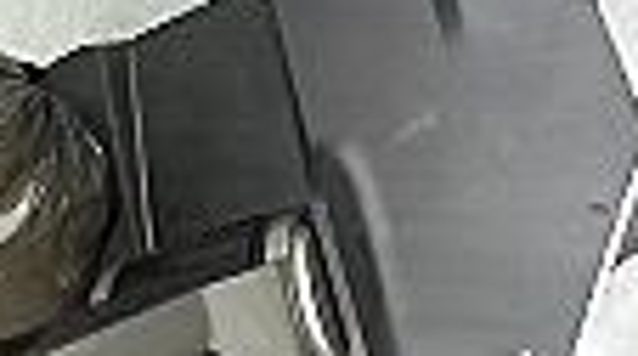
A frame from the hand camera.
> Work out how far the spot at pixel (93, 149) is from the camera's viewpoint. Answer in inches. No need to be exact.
15
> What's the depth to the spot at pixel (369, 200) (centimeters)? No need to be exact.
41
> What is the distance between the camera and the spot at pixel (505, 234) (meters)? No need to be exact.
0.38
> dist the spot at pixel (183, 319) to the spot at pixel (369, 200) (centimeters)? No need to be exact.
21
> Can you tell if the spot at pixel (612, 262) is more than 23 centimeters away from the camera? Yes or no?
yes
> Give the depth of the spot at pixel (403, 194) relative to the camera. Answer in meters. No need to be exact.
0.40
